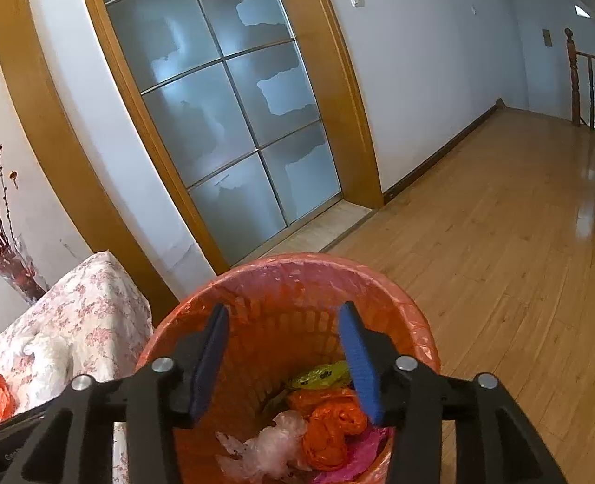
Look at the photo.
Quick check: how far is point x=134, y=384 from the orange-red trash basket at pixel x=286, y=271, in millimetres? 262 millimeters
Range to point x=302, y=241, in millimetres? 1642 millimeters
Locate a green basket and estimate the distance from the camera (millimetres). I can't see the green basket here.
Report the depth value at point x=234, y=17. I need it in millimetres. 1072 millimeters
